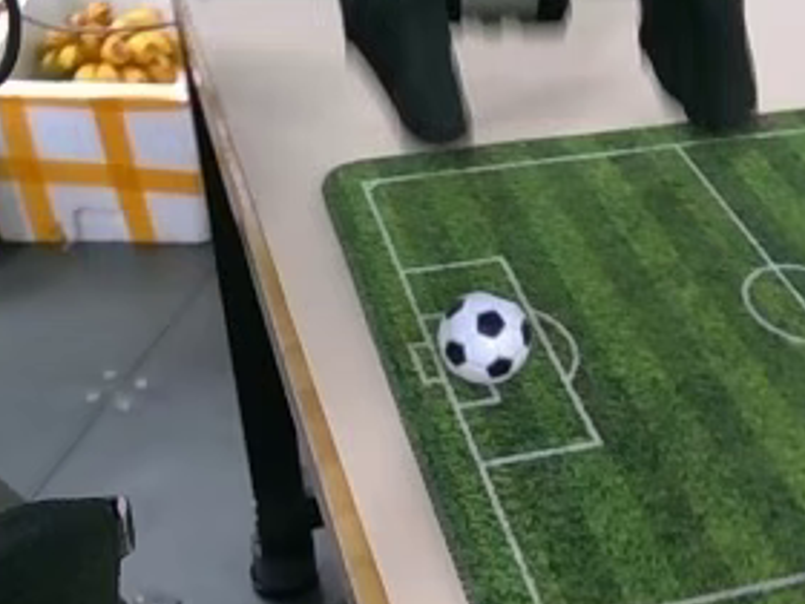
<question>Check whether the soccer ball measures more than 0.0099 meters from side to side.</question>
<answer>yes</answer>
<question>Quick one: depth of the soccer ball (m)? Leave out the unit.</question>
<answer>0.265</answer>
